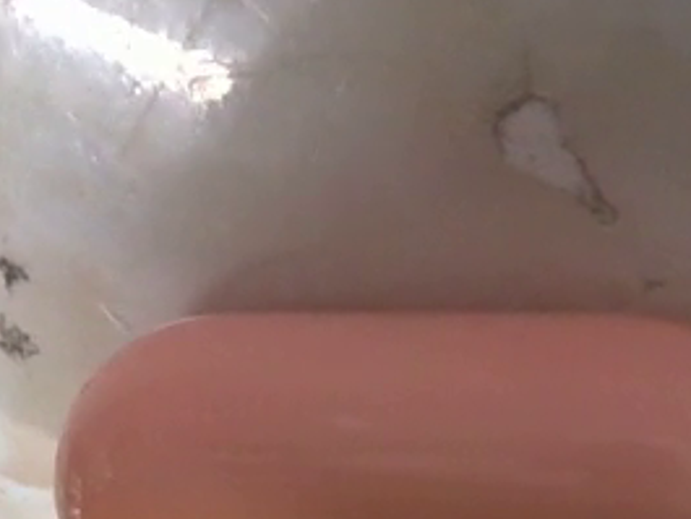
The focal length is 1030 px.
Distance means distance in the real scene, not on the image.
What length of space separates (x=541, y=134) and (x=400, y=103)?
11 mm

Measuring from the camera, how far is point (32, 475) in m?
0.111

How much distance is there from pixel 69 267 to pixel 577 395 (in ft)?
0.157

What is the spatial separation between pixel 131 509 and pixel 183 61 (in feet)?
0.115

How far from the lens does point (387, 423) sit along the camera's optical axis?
75mm

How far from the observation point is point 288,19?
0.076m

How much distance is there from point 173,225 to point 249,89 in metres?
0.015

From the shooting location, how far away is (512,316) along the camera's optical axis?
8.1 cm

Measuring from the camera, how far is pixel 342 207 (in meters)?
0.083

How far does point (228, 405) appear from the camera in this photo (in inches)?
3.11

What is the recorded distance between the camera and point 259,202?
85 millimetres

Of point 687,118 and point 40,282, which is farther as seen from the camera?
point 40,282

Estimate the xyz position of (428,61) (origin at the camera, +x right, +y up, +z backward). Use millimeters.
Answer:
(6, 14, -74)

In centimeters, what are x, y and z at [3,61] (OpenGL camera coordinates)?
(-2.8, 1.6, -8.6)

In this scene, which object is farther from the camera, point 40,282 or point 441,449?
point 40,282

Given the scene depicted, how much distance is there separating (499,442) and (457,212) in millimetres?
19

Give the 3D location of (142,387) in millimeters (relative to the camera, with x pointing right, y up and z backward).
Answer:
(-16, -10, -82)

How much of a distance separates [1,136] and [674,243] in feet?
0.185

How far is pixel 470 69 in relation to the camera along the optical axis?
0.242 feet

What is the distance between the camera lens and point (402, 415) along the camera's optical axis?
0.075 m
